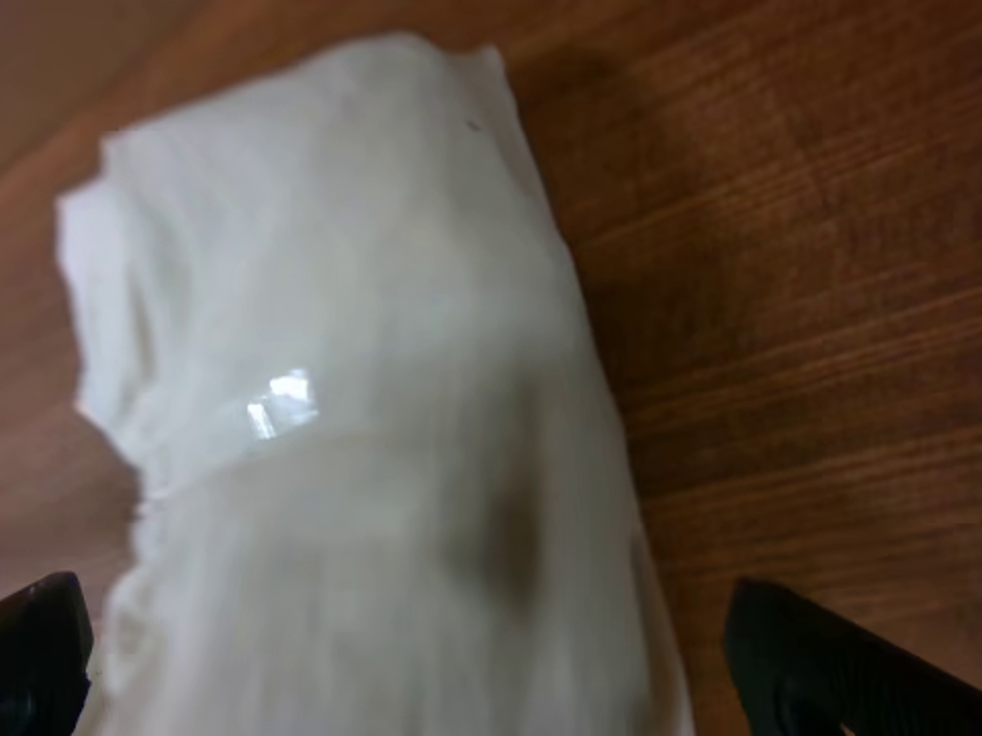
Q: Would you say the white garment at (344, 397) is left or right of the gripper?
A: Confirmed: left.
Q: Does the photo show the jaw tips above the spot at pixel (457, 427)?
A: No.
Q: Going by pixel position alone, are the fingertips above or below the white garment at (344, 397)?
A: The fingertips appear below the white garment at (344, 397) in the picture.
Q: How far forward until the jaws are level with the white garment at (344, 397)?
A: About 2.3 inches.
